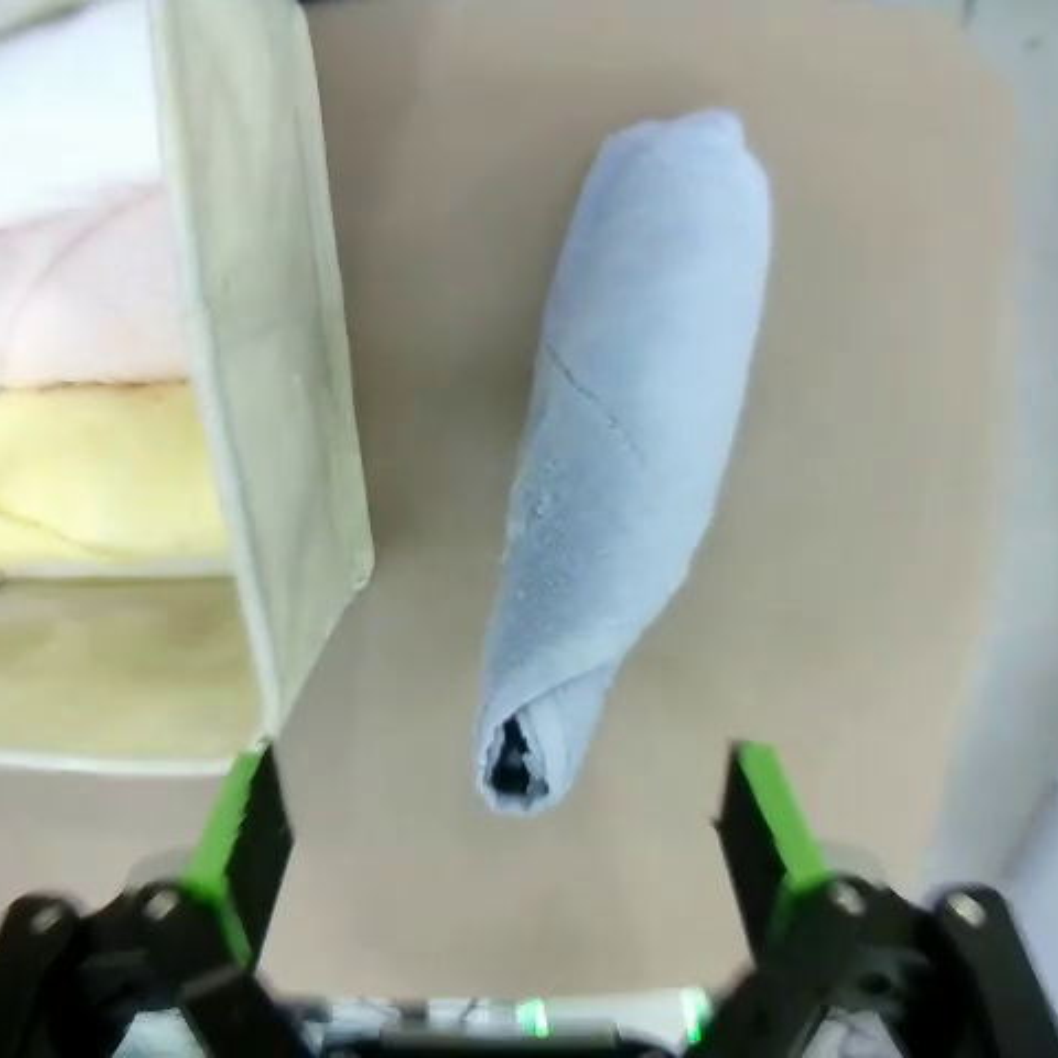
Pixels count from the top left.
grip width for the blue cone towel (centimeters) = 6.2
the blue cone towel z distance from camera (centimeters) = 21.8
